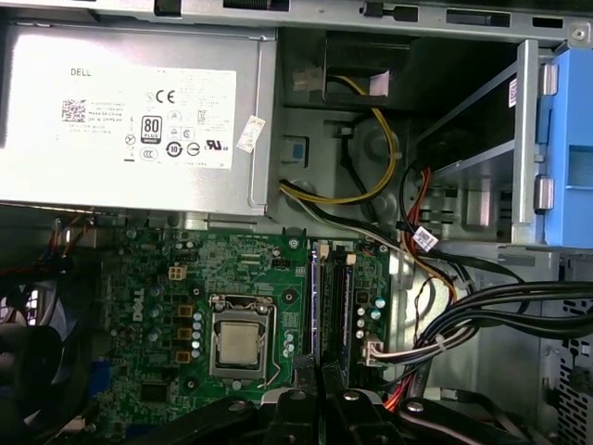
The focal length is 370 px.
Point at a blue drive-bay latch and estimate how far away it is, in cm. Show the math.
Pixel: (567, 110)
Edges: (565, 52), (565, 246)
Apparent size = 246 - 52 = 194 px
Real size ≈ 7.9 cm
Depth = focal length × real size / apparent size = 370 × 7.9 / 194 = 15.1 cm
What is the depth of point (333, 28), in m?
0.152
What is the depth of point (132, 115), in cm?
15.7
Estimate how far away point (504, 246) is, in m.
0.163
